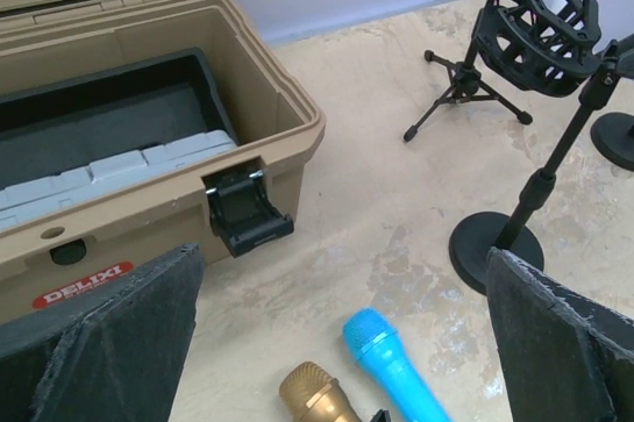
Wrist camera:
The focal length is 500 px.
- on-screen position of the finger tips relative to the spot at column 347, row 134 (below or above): below
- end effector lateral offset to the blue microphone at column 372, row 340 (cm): right 0.9
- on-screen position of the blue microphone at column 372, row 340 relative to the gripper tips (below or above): below
